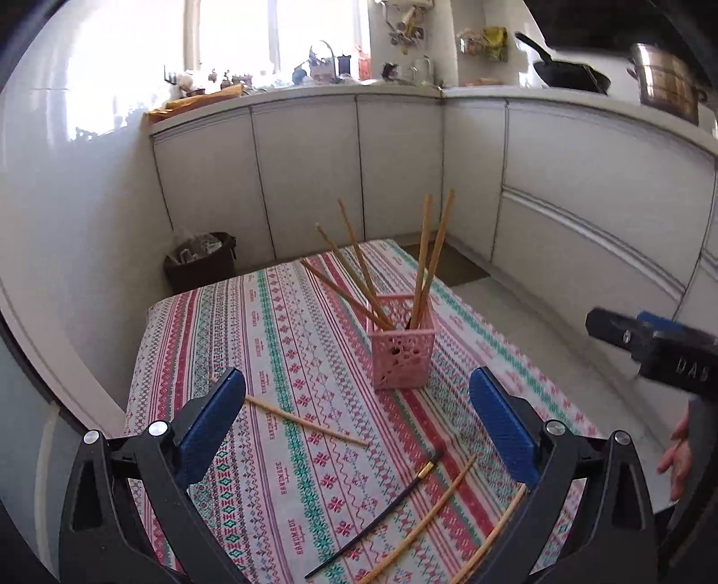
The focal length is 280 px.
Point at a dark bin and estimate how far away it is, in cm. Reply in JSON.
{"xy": [213, 268], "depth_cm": 79.7}
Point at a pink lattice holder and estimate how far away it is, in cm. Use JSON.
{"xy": [400, 353], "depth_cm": 29.6}
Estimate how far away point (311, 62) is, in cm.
110.3
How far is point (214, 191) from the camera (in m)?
0.879
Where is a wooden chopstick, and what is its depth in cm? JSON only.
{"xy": [420, 528], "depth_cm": 18.4}
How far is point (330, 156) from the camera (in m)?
0.962
